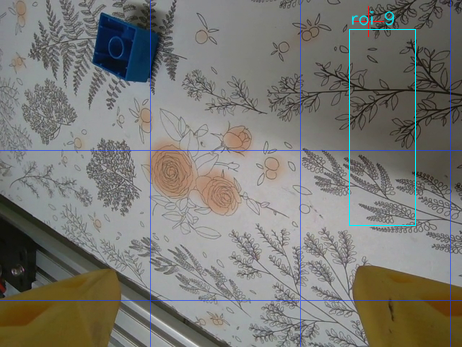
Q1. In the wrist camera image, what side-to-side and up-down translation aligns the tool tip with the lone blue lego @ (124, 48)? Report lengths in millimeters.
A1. left 66; up 69

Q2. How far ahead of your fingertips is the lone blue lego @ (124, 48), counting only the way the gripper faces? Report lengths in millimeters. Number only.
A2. 117

